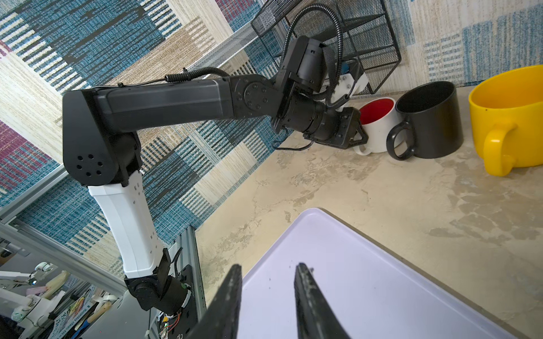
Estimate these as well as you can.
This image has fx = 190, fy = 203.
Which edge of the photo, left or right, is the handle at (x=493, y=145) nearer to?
Right.
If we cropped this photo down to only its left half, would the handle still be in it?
No.
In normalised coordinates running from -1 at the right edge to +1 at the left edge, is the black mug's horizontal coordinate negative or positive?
Negative.
